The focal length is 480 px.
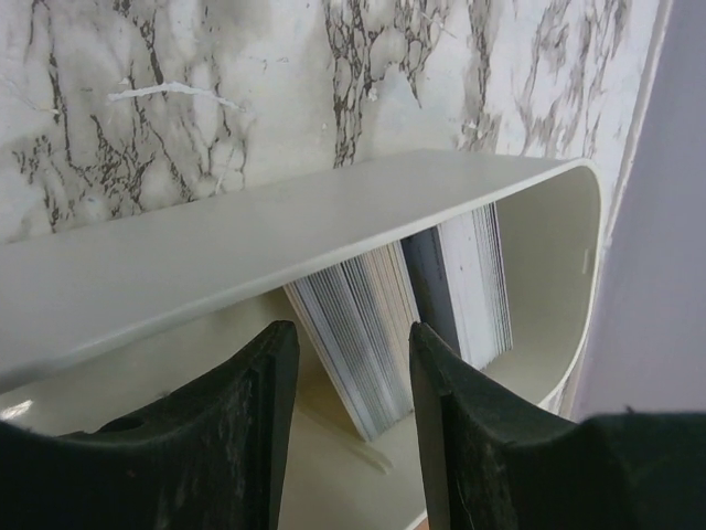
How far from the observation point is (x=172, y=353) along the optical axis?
0.543 ft

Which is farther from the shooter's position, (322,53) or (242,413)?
(322,53)

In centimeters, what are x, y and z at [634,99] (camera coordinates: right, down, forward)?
(24.2, -14.2, 40.1)

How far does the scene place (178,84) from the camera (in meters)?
0.148

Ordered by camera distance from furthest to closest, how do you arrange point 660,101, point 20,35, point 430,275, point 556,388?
point 660,101, point 556,388, point 430,275, point 20,35

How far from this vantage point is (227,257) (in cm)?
10.7

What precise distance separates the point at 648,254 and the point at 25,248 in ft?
1.564

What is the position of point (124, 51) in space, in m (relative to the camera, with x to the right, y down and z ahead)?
(-0.065, -0.060, 0.137)

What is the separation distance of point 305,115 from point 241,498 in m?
0.136

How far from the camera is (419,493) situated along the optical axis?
6.38 inches

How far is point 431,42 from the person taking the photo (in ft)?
0.715

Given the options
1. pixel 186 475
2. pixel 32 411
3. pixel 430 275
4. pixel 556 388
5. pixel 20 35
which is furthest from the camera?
pixel 556 388

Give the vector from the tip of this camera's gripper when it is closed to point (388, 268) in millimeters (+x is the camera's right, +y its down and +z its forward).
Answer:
(13, -18, 14)

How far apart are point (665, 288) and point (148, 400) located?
17.42 inches

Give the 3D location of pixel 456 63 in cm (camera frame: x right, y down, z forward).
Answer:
(5.1, -9.9, 23.3)

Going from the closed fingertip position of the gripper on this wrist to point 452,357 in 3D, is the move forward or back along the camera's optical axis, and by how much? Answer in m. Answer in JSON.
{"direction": "back", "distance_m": 0.042}

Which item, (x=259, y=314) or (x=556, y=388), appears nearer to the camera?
(x=259, y=314)

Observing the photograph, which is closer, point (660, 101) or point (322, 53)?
point (322, 53)

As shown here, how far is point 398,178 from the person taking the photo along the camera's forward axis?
6.64 inches

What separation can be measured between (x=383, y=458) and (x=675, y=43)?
455mm

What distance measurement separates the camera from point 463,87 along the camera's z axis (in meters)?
0.241

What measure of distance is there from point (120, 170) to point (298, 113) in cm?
6.7

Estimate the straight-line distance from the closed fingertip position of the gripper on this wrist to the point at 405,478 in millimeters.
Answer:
61

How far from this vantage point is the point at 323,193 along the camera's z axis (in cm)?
15.7

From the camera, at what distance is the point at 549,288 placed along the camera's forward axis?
8.52 inches

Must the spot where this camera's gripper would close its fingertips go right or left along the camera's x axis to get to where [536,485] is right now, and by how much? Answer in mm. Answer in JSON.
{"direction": "right", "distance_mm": 18}

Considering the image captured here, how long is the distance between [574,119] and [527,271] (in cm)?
16.9
